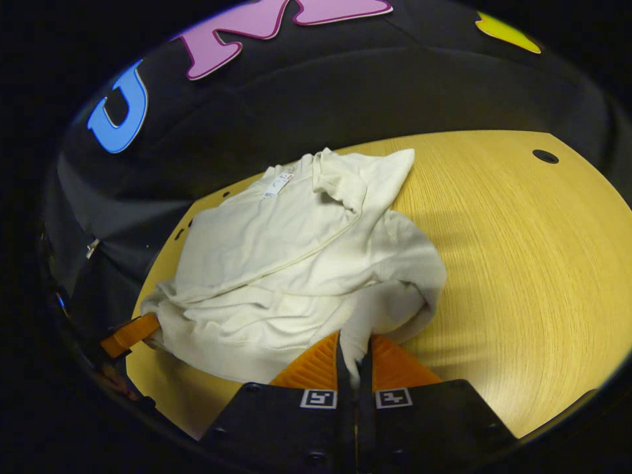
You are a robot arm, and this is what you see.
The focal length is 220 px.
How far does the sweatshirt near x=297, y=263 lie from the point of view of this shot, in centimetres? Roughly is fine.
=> 25 cm
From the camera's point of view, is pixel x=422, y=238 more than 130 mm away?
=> yep
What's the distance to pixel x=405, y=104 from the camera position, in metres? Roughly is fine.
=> 0.30 m
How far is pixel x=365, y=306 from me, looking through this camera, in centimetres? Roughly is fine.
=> 14 cm
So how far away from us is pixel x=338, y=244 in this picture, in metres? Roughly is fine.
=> 0.23 m
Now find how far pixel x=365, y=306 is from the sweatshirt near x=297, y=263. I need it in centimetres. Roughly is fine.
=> 12 cm
